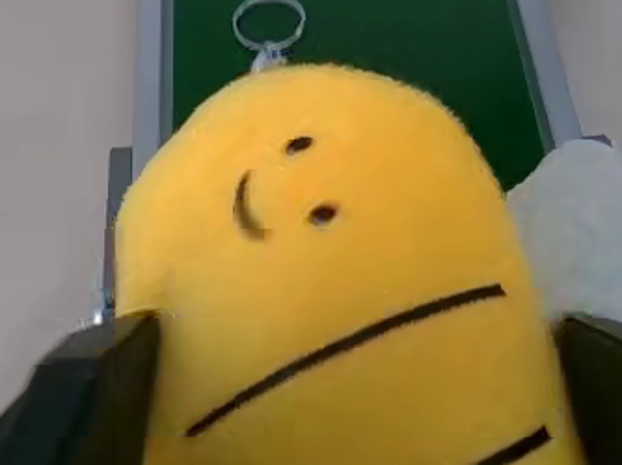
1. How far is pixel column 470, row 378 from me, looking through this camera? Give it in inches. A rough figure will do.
Roughly 3 in from the viewpoint.
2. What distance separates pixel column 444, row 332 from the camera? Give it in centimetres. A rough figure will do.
About 9 cm from the camera.
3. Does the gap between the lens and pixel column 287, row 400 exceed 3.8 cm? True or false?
true
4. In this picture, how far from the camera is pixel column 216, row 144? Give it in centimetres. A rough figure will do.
It's 11 cm away.
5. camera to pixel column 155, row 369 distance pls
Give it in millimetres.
It's about 98 mm away.
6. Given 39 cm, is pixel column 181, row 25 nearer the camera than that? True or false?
true
